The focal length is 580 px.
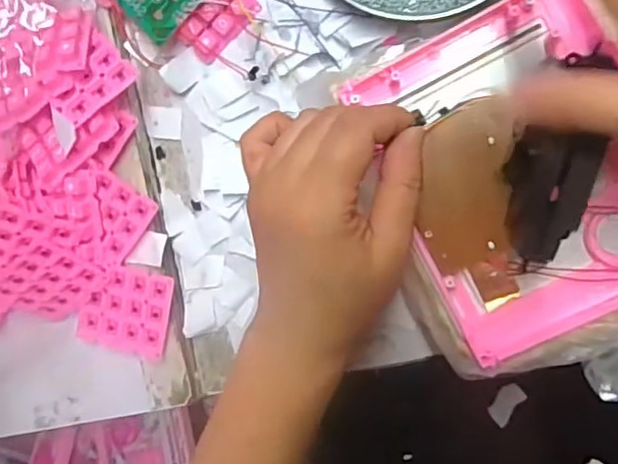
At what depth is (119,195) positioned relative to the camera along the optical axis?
35.3 cm

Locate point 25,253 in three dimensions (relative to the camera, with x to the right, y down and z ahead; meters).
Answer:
(-0.168, 0.012, 0.346)

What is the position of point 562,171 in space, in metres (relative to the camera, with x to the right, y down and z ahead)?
(0.115, -0.028, 0.266)

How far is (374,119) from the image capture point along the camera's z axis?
0.820 ft

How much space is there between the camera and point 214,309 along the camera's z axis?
0.371 m

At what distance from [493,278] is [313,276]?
114 millimetres

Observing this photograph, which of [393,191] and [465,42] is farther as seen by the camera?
[465,42]

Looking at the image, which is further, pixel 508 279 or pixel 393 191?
pixel 508 279

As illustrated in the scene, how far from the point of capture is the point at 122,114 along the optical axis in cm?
35.1

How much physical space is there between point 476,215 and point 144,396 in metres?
0.230

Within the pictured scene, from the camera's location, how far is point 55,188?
13.73 inches

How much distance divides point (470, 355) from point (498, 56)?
159 millimetres

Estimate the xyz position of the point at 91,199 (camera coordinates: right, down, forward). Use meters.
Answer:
(-0.133, -0.020, 0.353)

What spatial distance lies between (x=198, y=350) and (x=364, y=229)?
0.167 m

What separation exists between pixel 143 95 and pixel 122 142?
0.039m

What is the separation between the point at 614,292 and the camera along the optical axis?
30.2cm

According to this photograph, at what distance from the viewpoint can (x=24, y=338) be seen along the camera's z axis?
0.393 metres

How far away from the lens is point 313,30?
1.099 ft

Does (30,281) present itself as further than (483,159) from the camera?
Yes

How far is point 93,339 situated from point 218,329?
0.260 feet

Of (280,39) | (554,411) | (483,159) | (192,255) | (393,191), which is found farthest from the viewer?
(554,411)

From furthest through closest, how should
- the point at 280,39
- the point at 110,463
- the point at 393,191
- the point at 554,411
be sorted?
1. the point at 110,463
2. the point at 554,411
3. the point at 280,39
4. the point at 393,191

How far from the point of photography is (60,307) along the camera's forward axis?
0.373 meters
